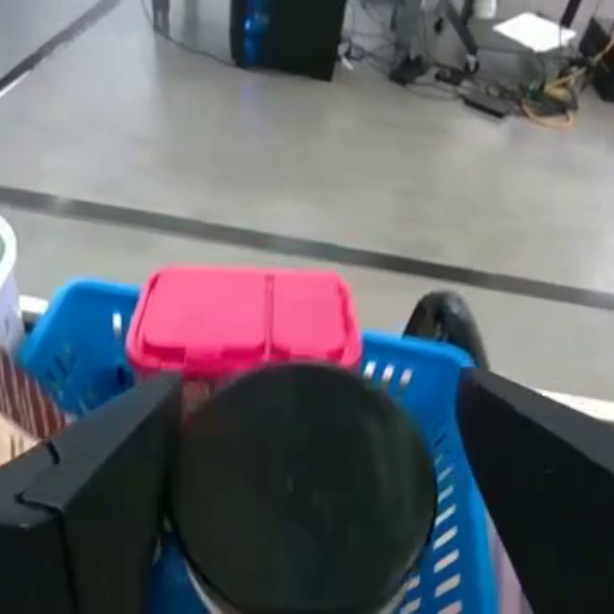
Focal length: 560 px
A gripper sweeps horizontally across the image from the right edge to the left edge. Which does it pass first, the black lid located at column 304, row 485 or the brown packet located at column 0, row 399? -> the black lid
Taking x to grow rightward, would the offset dx = x_centre - x_object for the brown packet located at column 0, row 399 be positive or negative? -> positive
